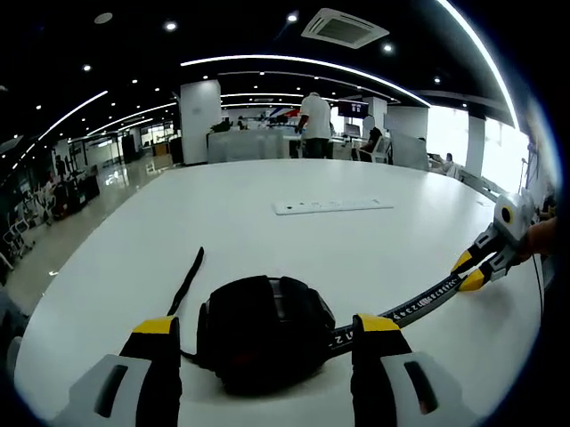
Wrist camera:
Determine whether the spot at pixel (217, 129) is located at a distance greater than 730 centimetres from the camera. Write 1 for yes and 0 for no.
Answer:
0
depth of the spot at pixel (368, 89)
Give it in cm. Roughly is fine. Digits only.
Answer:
391
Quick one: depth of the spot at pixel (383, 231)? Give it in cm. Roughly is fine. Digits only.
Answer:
30
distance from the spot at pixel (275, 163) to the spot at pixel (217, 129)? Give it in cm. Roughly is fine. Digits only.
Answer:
330
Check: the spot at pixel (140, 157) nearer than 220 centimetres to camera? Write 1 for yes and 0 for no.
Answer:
0
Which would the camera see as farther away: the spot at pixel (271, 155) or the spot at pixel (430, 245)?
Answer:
spot at pixel (271, 155)
